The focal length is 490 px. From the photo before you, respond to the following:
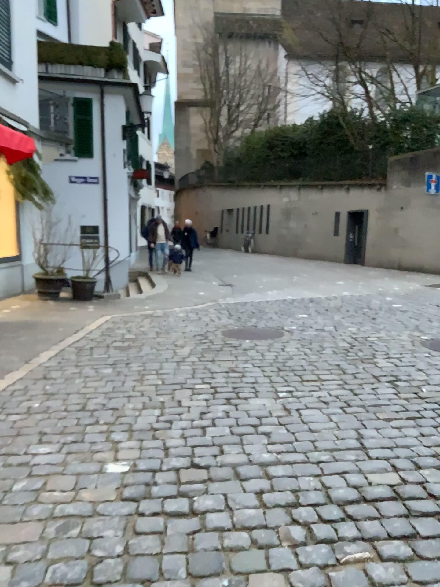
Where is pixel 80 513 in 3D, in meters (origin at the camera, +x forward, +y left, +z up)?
(2.18, 0.62, -1.01)

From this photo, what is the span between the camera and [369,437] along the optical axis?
2924mm

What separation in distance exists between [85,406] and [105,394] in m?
0.26

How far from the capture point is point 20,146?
3467mm

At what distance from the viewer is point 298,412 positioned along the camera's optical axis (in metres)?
3.34

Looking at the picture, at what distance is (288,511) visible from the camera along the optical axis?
2.20 metres

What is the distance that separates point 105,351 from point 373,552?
11.4ft

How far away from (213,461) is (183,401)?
3.06 feet

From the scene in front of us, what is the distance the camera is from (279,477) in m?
2.49

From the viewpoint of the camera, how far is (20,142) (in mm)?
3482

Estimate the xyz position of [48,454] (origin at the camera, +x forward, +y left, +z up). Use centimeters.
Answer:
(273, 95, -93)

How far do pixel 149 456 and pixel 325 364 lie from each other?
2226 mm

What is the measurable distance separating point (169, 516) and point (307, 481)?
710 mm

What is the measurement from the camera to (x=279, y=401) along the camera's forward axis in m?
3.56

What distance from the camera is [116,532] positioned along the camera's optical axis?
2.06m

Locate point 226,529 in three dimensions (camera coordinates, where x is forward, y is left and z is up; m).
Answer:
(2.07, -0.03, -1.02)

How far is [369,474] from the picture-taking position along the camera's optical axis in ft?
8.21
